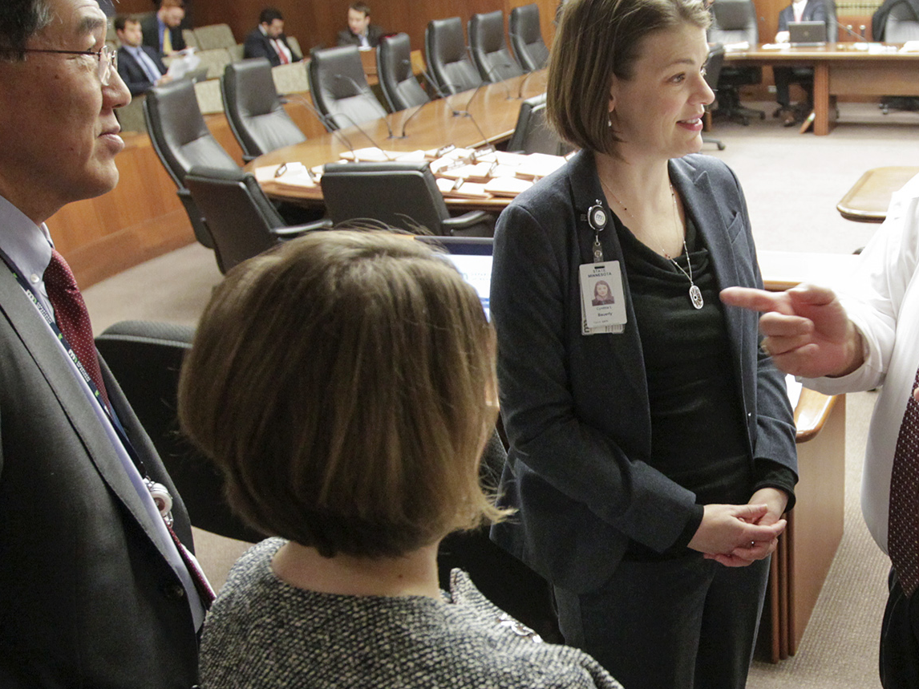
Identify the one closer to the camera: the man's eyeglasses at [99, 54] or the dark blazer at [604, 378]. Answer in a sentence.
Out of the man's eyeglasses at [99, 54] and the dark blazer at [604, 378], closest to the camera is the man's eyeglasses.
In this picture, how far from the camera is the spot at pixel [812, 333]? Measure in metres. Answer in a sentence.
In this image, the depth of the spot at pixel [812, 333] is roughly 1.66 m.
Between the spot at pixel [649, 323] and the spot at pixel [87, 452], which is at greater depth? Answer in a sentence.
Of the spot at pixel [649, 323] and the spot at pixel [87, 452], the camera is farther from the spot at pixel [649, 323].
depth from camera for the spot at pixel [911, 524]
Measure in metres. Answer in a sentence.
The spot at pixel [911, 524] appears at a camera distance of 1.66 m.
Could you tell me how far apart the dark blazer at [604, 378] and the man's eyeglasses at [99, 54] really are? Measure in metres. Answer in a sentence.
Measured in 3D, the distance from the dark blazer at [604, 378] to the man's eyeglasses at [99, 54] is 0.67 m.
